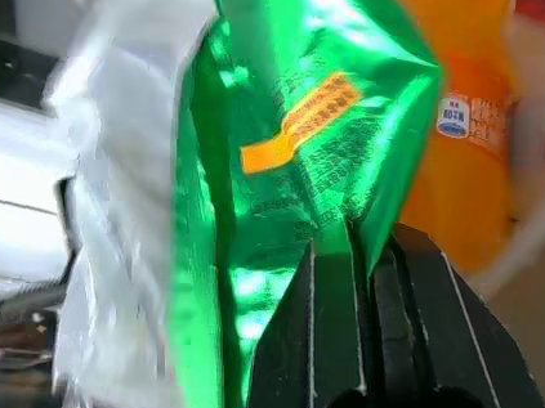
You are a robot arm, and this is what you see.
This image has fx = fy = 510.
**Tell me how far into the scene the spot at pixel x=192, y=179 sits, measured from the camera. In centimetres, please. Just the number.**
14.6

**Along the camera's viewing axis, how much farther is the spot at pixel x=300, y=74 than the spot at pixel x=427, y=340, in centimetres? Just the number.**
5.0

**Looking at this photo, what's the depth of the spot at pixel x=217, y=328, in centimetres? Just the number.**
12.8

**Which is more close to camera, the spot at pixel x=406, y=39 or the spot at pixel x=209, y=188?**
spot at pixel x=406, y=39

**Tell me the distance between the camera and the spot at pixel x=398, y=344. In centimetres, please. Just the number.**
6.4

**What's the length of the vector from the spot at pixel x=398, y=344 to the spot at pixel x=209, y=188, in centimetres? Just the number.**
8.5

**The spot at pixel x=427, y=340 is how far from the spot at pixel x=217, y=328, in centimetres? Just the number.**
7.5

